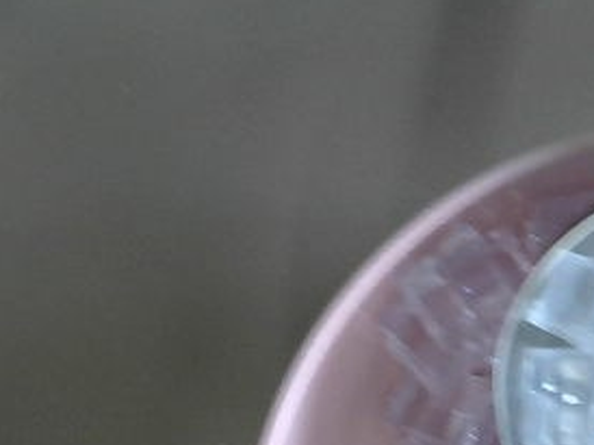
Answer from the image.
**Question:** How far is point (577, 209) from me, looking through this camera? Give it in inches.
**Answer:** Roughly 10.0 inches.

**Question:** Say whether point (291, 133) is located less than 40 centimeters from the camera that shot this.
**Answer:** Yes.

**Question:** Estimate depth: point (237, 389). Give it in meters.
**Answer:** Point (237, 389) sits about 0.318 meters away.

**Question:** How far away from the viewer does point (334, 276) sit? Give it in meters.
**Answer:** It's 0.323 meters away.

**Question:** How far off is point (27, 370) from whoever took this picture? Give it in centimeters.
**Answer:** 31.8 centimeters, roughly.

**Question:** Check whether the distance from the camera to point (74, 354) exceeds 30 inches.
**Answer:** No.

